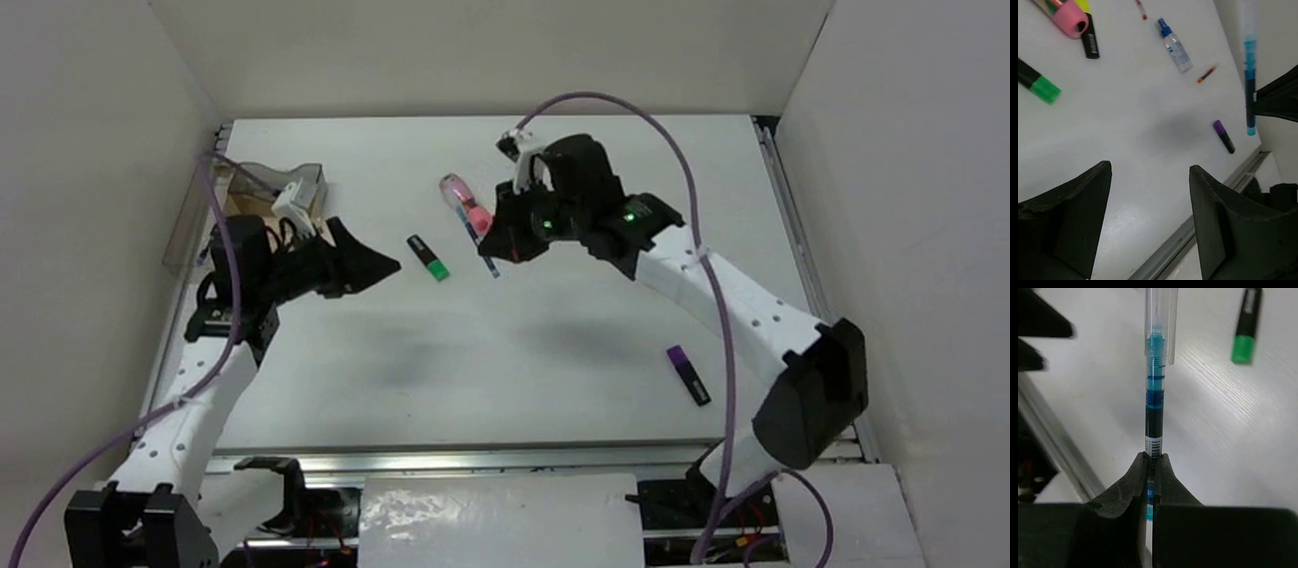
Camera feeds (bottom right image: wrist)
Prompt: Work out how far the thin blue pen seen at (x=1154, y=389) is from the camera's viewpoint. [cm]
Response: 12.4 cm

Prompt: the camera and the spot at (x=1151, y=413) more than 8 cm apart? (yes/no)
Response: yes

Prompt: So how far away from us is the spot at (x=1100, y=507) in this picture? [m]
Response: 0.073 m

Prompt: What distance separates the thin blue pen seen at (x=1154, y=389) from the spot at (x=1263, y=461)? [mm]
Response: 256 mm

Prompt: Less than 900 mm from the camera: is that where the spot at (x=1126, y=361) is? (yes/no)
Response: yes

